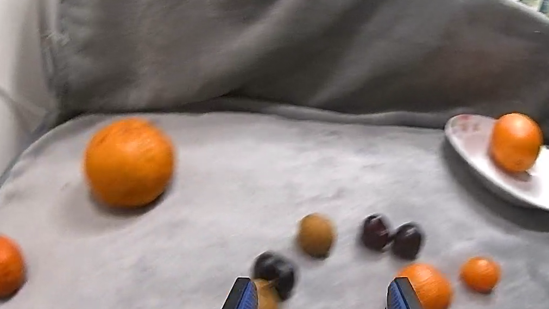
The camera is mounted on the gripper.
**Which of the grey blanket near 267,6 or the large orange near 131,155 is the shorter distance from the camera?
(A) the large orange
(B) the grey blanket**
A

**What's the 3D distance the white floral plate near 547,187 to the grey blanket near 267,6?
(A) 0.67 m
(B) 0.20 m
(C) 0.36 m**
C

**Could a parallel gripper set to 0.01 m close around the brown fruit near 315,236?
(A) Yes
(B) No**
B

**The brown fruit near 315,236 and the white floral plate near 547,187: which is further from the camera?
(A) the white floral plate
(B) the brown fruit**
A

